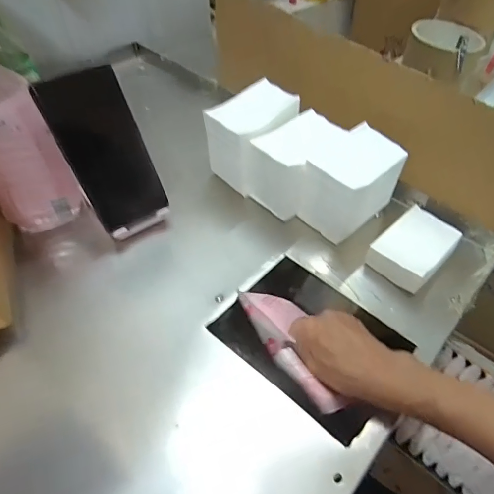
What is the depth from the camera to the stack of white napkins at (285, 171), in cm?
47.7
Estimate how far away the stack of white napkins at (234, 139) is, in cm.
49.5
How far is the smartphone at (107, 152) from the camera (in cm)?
40.7
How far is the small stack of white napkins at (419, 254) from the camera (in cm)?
45.7
